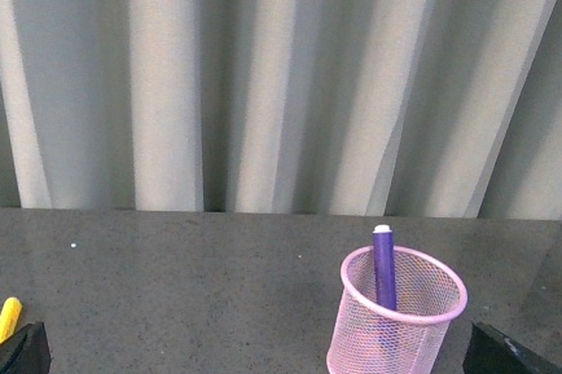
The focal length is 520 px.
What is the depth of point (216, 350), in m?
0.450
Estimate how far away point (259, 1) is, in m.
0.537
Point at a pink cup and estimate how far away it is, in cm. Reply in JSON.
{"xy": [399, 329], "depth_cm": 35.4}
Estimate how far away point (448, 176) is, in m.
0.654
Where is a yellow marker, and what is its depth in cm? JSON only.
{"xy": [4, 322], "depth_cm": 45.4}
